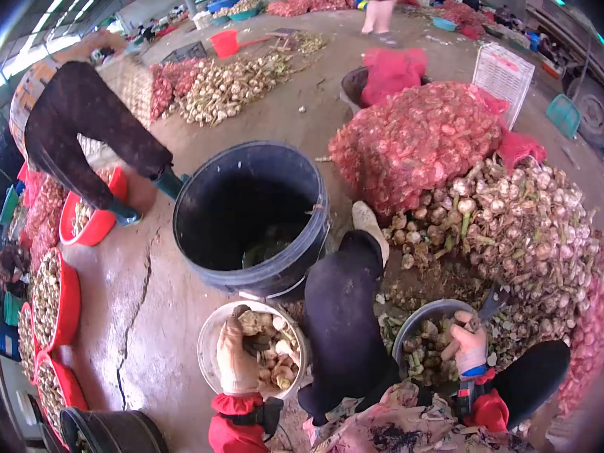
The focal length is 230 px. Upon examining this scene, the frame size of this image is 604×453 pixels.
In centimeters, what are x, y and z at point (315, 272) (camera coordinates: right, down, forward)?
(2.4, 7.8, 39.6)

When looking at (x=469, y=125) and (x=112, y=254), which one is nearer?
(x=469, y=125)

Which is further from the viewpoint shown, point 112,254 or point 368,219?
point 112,254

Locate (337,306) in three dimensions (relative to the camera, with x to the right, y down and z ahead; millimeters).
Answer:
(57, 129, 359)

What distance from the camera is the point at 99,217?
0.95 m

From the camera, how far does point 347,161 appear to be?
829mm

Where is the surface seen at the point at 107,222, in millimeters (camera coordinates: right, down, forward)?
(-1117, -32, 1003)

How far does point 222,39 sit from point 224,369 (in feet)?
8.85

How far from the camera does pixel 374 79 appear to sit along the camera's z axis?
0.96 m

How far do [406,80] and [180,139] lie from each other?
4.603ft

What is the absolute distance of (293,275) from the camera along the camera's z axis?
21.20 inches

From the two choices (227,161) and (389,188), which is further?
(389,188)

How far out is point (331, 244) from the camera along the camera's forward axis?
87.9 centimetres

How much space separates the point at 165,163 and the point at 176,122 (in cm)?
89.6

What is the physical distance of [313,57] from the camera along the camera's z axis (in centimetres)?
168.2

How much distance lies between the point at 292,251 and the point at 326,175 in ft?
2.12

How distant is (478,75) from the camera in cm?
75.4

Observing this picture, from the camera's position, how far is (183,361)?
710 mm

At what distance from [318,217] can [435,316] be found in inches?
20.05

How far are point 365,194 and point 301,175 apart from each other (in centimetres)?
27.8

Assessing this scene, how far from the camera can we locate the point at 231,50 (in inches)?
74.09

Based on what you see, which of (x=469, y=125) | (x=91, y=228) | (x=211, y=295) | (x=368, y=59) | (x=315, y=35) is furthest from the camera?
(x=315, y=35)

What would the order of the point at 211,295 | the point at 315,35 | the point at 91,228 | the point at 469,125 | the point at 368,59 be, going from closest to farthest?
the point at 469,125 → the point at 211,295 → the point at 91,228 → the point at 368,59 → the point at 315,35
